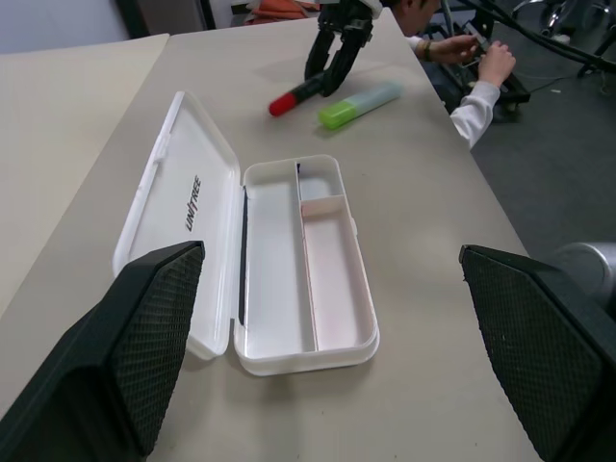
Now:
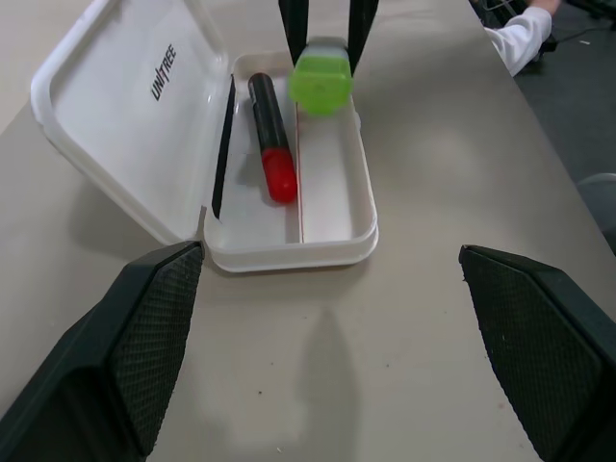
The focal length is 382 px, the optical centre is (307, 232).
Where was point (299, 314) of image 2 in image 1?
[317, 411]
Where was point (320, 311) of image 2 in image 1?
[334, 408]
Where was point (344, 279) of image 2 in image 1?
[353, 376]
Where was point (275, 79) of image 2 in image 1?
[281, 186]
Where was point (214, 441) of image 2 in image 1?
out of view
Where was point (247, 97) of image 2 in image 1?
[257, 203]
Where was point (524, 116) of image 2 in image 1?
[496, 211]
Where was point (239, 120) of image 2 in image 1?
[251, 226]
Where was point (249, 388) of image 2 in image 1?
out of view
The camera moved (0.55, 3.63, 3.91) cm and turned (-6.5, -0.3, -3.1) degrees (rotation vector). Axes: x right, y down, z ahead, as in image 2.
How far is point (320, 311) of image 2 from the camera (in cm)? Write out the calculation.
Match in image 1: (334, 408)
Lens distortion: small
Corrected for the turn = (334, 408) rotated by (6.5, 0.3, 3.1) degrees = (327, 359)
Disparity in y = 359 − 311 = 48 px
Pixels from centre = 359 − 232 = 127 px
Depth = (focal length × move down − pixels from centre × move ahead) ÷ disparity = (382 × 3.63 − 127 × 3.91) ÷ 48 = (1386.66 − 496.57) ÷ 48 = 890.09 ÷ 48 = 18.5 cm
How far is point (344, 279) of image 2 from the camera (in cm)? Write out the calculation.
Match in image 1: (353, 376)
Lens distortion: small
Corrected for the turn = (353, 376) rotated by (6.5, 0.3, 3.1) degrees = (347, 331)
Disparity in y = 331 − 279 = 52 px
Pixels from centre = 331 − 232 = 99 px
Depth = (focal length × move down − pixels from centre × move ahead) ÷ disparity = (382 × 3.63 − 99 × 3.91) ÷ 52 = (1386.66 − 387.09) ÷ 52 = 999.57 ÷ 52 = 19.2 cm
